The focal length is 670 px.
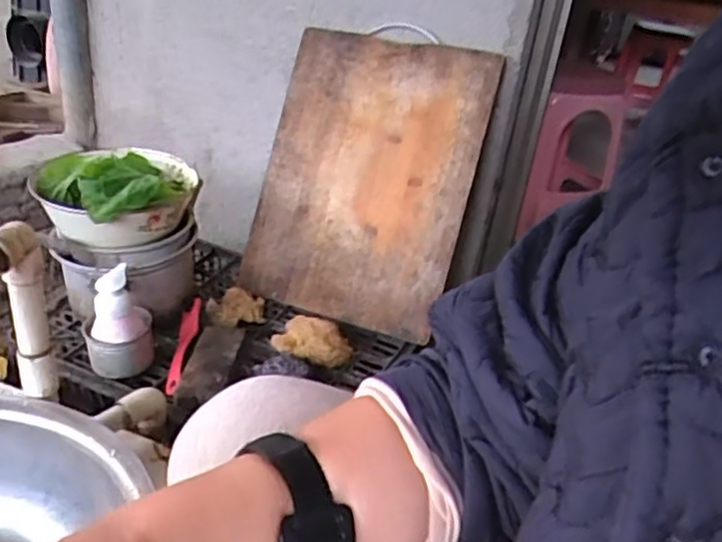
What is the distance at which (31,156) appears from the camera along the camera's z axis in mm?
1138

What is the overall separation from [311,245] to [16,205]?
1.757ft

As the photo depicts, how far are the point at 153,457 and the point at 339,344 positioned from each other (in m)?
0.257

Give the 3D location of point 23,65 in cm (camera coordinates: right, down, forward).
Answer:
(-78.5, -47.9, 156.1)

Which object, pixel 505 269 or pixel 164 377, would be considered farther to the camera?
pixel 164 377

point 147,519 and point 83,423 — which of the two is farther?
point 83,423

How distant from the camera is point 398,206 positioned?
0.890 meters

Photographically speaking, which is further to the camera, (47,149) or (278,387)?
(47,149)

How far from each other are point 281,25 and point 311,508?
83.0 centimetres

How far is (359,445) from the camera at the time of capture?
1.069 feet

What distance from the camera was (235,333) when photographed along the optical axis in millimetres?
869

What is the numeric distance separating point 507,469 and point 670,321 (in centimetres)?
18.2

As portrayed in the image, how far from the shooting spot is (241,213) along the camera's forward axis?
1.208 metres

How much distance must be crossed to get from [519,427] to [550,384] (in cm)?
2.3

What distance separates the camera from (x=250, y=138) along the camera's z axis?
112.1 cm

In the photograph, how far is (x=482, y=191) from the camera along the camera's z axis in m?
0.930

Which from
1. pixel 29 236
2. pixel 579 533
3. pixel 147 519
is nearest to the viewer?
pixel 579 533

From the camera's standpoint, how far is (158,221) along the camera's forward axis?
821mm

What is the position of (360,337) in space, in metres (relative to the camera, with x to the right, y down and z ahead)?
(-0.001, 0.091, 0.920)

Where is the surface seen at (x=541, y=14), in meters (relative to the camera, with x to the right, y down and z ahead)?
(0.235, -0.333, 0.871)

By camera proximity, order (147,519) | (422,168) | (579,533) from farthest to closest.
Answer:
(422,168) > (147,519) > (579,533)

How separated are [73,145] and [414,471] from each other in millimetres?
1081

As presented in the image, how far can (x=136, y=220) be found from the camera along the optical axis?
78.7 centimetres
